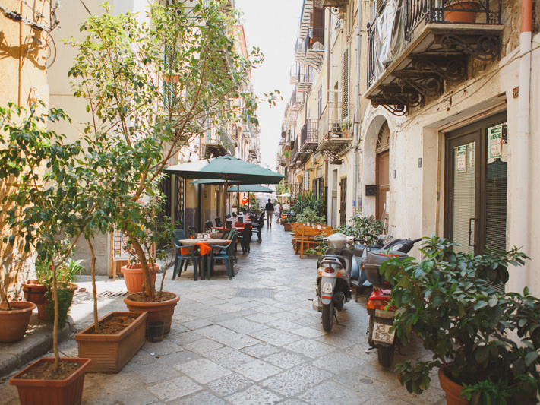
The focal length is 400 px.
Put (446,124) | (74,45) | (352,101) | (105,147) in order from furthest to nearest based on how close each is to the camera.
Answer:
1. (352,101)
2. (446,124)
3. (74,45)
4. (105,147)

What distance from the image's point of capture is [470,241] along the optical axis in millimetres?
5520

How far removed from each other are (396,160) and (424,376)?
6.01 m

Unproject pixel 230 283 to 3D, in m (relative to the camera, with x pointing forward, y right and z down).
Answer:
(7.98, -0.78, 1.61)

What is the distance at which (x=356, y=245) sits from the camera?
24.1ft

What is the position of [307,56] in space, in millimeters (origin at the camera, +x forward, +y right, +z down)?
(19710, 1887, -7219)

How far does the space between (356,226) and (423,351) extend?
17.0 feet

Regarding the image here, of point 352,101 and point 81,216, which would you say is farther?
point 352,101

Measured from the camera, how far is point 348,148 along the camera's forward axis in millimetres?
12311

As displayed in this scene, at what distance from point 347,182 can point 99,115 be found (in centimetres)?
949

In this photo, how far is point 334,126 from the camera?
1369 cm

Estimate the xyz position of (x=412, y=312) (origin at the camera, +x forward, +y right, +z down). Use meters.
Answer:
(2.65, 0.96, 0.74)

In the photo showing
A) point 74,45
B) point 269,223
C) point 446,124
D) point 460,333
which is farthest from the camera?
point 269,223

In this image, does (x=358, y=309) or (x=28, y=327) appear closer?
(x=28, y=327)

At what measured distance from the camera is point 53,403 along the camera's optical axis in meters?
2.89

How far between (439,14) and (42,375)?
5249mm

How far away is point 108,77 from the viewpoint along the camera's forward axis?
4959 millimetres

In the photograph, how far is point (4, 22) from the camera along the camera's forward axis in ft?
15.2

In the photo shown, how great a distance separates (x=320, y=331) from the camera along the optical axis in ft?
16.4

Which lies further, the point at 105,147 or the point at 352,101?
the point at 352,101

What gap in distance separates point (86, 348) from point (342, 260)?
3431mm

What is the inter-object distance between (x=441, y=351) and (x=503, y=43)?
142 inches

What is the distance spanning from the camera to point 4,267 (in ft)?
15.4
